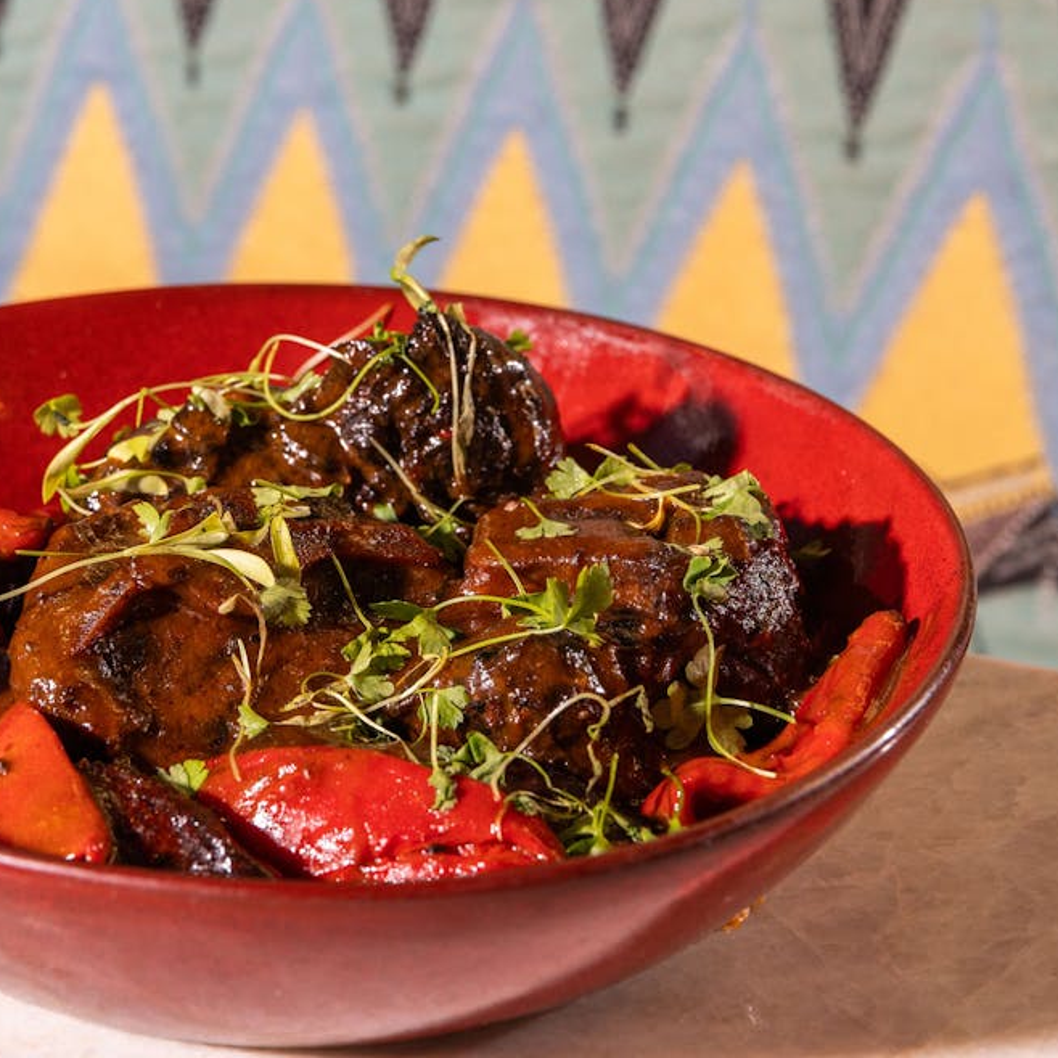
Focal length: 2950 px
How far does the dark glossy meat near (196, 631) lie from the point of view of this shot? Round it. 20 inches
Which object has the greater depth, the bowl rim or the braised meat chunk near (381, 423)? The braised meat chunk
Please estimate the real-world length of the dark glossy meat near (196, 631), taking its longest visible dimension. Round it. 3 inches
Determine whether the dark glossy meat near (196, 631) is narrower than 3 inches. Yes
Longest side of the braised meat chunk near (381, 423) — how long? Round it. 3 inches
